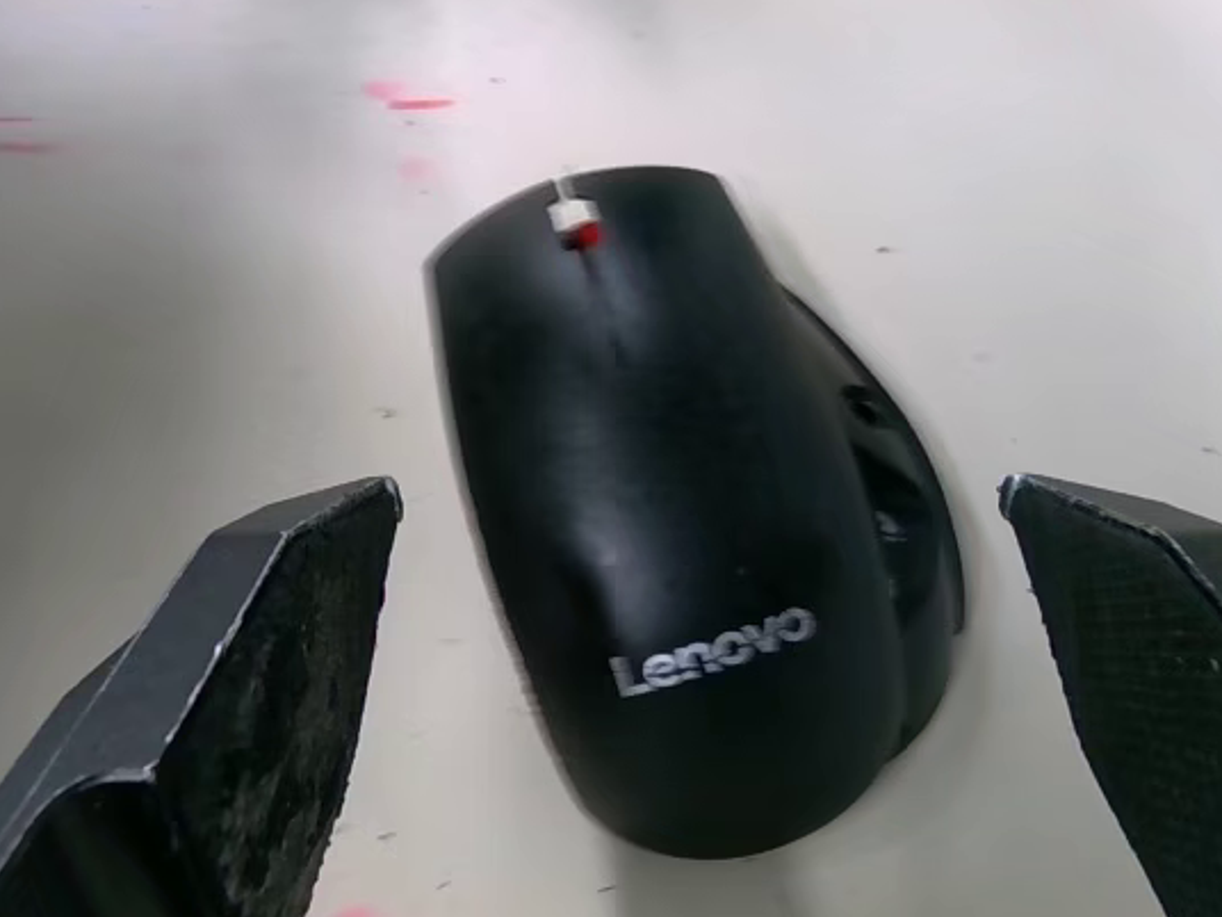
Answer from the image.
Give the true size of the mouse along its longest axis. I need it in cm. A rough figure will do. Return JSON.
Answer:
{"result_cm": 11}
